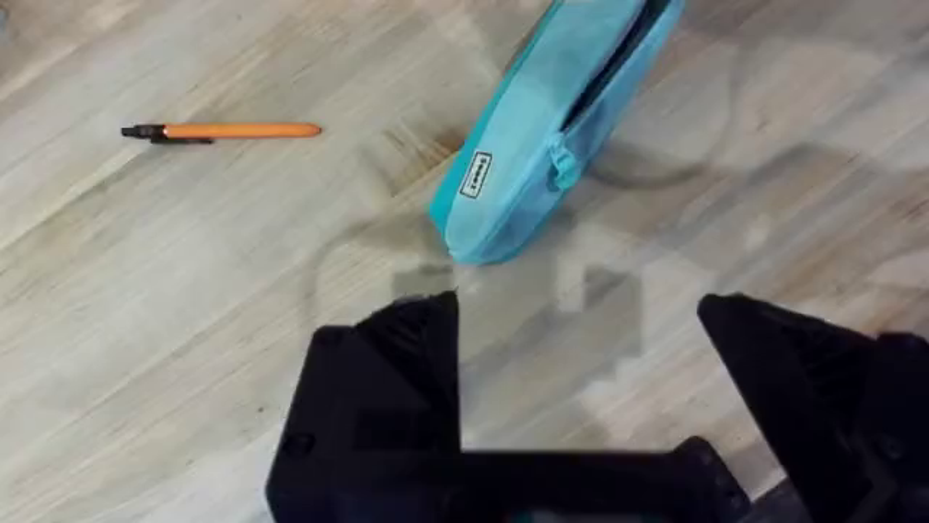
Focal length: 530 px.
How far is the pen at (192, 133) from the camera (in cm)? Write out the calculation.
Real size: about 14.4 cm
Edge pixels: (122, 133), (317, 133)
Apparent size = 317 - 122 = 195 px
Distance from the camera = focal length * real size / apparent size = 530 * 14.4 / 195 = 39.1 cm
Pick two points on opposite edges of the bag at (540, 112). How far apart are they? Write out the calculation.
Real size: about 7.8 cm
Edge pixels: (499, 87), (598, 149)
Apparent size = sqrt((598 - 499)^2 + (149 - 87)^2) = 117 px
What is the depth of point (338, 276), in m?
0.41
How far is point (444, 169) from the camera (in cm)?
40.6
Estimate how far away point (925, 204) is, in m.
0.42
